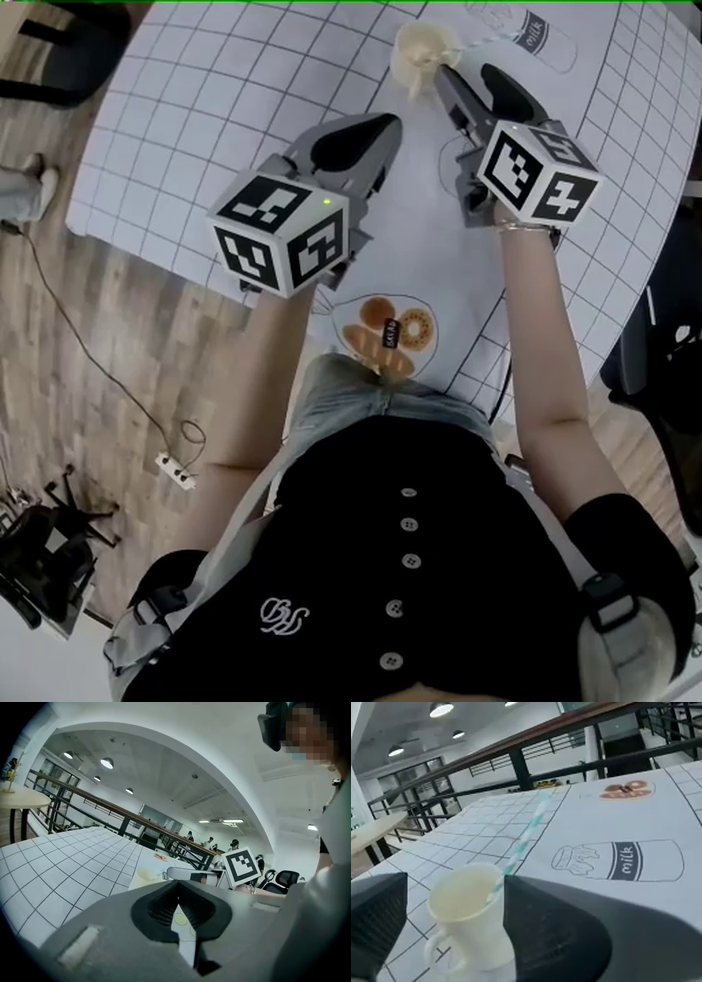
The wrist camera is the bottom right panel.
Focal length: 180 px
Q: Which one's further back, the surface at x=589, y=793 or the surface at x=498, y=941?
A: the surface at x=589, y=793
Q: i need the depth for the cup at x=466, y=934
Use inches. No need to be exact.
A: 6 inches
Q: Is the surface at x=496, y=811 less than 20 inches out from the lens? True or false?
A: false
Q: Which lies at a shorter distance from the camera: the surface at x=436, y=706 or the surface at x=477, y=939?
A: the surface at x=477, y=939
